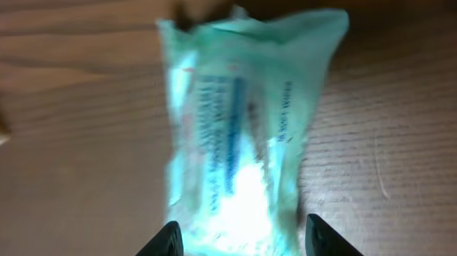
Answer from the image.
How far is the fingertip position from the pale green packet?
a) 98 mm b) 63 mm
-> b
